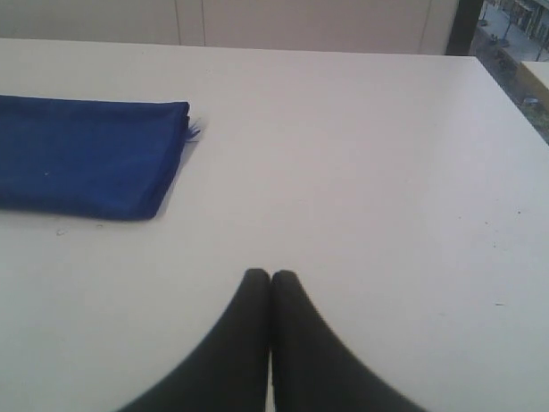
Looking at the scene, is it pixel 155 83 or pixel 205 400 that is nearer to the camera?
pixel 205 400

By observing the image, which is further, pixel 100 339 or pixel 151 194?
pixel 151 194

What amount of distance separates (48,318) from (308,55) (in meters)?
0.521

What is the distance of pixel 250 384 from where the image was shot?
69 mm

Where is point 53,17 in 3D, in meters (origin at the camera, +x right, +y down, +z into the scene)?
(-0.421, -0.358, 0.824)

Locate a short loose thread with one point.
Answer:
[196, 130]

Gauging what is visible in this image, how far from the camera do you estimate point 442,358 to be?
0.282m

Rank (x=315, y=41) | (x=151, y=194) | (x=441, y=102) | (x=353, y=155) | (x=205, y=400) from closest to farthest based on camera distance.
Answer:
1. (x=205, y=400)
2. (x=151, y=194)
3. (x=353, y=155)
4. (x=441, y=102)
5. (x=315, y=41)

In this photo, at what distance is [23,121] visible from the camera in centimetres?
46.6

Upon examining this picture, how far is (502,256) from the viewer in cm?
35.1

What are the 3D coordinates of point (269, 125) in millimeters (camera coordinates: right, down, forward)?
(-6, -92, 501)

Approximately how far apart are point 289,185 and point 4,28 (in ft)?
2.483

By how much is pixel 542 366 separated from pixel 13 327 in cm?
33.5

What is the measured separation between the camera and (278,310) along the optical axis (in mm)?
95

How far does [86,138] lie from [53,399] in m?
0.265

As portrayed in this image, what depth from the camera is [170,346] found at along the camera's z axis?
28.3cm

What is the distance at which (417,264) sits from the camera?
342 mm

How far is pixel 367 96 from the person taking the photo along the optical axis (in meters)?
0.567
